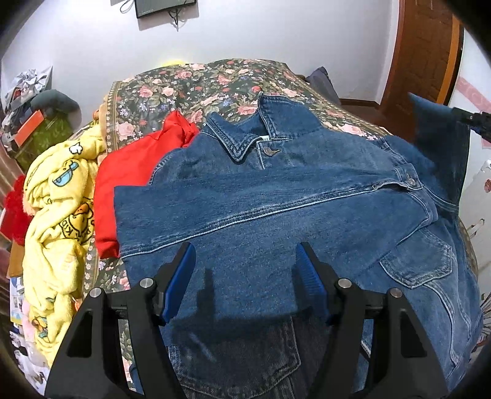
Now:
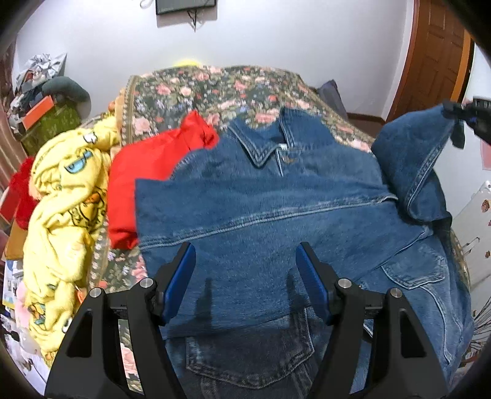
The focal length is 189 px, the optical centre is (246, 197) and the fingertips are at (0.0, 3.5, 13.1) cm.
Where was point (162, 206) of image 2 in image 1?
[140, 212]
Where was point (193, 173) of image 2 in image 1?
[170, 175]
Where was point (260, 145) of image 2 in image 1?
[238, 139]
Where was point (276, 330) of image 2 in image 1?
[258, 341]
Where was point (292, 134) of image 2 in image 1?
[274, 124]
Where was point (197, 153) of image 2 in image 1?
[173, 154]
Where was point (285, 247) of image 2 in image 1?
[265, 250]
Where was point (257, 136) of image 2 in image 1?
[236, 129]
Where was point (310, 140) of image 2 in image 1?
[294, 128]
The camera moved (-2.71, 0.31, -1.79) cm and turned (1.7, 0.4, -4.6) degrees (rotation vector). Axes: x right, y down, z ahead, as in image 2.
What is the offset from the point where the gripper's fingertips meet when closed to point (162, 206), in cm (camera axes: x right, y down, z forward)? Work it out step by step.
Match in image 1: (140, 212)
Lens distortion: too large to triangulate
Depth: about 22.4 cm
Right of the camera: about -10.7 cm
Down from the camera: about 1.1 cm
From the fingertips = (right, down, depth) - fingertips = (-10.7, 1.1, 22.4) - (0.0, 3.5, 13.1) = (-10.7, -2.4, 9.3) cm
Is that point where the fingertips would close? no
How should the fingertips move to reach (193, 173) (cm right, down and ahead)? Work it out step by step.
Match in image 1: (170, 175)
Lens distortion: too large to triangulate
Depth: about 24.6 cm
Right of the camera: about -7.1 cm
Down from the camera: about -3.2 cm
From the fingertips = (right, down, depth) - fingertips = (-7.1, -3.2, 24.6) - (0.0, 3.5, 13.1) = (-7.1, -6.7, 11.5) cm
Is that point where the fingertips would close? no
